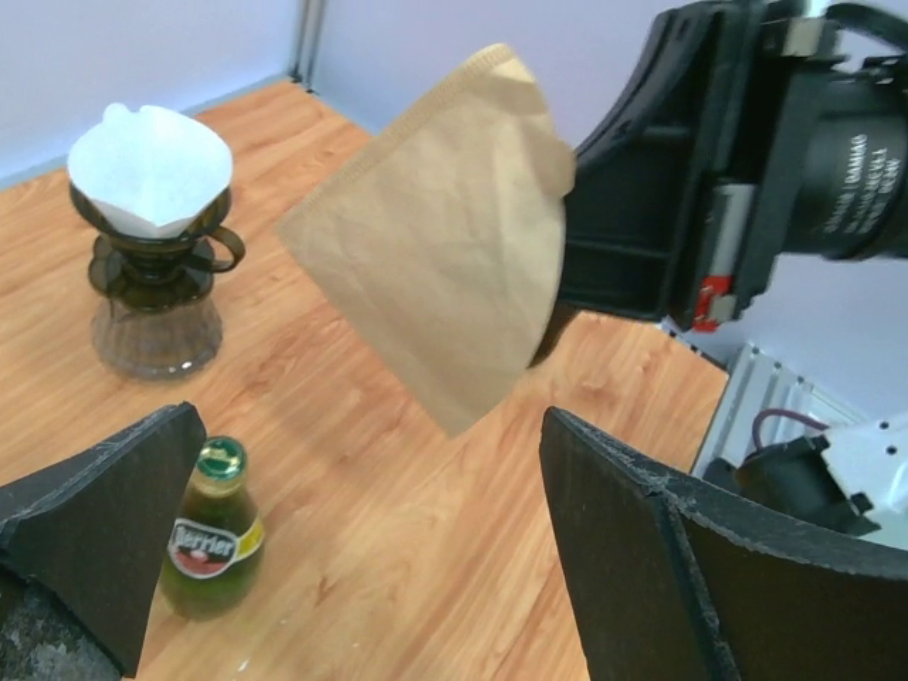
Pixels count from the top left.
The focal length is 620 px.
What width must the gripper clear to close on the brown paper coffee filter at pixel x=422, y=234?
Roughly 4.1 inches.

Given the green bottle at pixel x=217, y=538 and the brown paper coffee filter at pixel x=422, y=234, return the one closer to the camera.
The brown paper coffee filter.

